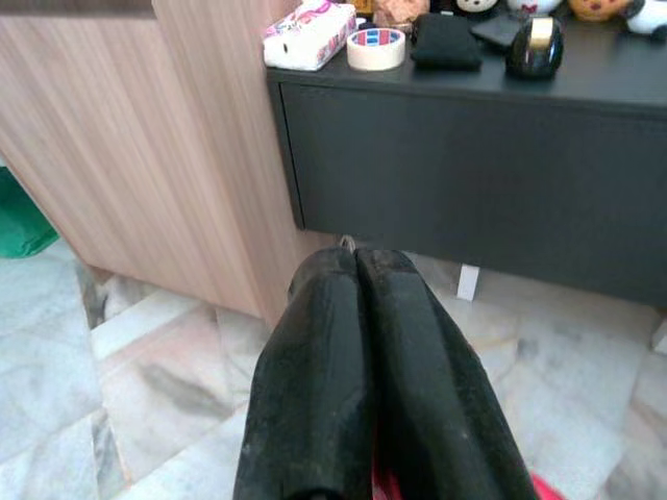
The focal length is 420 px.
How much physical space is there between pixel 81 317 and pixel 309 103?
0.83 meters

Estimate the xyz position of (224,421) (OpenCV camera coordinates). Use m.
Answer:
(-0.220, 0.359, 0.853)

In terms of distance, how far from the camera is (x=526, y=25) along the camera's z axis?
22.38 inches

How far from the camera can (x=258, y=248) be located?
0.80 m

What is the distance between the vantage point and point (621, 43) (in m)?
0.64

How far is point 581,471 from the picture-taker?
0.74m

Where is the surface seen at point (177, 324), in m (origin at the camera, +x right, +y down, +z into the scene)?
(-0.382, 0.197, 1.037)

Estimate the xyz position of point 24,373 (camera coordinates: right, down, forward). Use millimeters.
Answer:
(-717, 300, 978)

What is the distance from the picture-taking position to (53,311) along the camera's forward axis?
110.6cm

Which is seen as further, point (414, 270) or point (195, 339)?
point (195, 339)

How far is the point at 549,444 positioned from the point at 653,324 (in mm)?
383

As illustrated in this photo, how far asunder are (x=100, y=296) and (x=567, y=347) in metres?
1.15

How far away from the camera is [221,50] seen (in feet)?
1.93

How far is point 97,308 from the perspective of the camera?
1097 millimetres

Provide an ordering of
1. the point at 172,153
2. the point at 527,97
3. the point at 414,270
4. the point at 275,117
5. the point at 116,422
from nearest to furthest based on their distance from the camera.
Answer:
1. the point at 414,270
2. the point at 527,97
3. the point at 172,153
4. the point at 275,117
5. the point at 116,422

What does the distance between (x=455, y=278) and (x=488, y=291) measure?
0.272ft

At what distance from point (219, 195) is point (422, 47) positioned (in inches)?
15.22

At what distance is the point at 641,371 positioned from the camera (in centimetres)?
85.3

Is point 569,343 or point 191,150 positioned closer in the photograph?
point 191,150

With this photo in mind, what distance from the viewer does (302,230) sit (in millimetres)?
948

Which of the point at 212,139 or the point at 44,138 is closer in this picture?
the point at 212,139

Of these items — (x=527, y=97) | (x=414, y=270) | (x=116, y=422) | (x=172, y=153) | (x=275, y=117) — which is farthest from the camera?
(x=116, y=422)

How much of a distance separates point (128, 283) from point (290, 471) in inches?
48.03
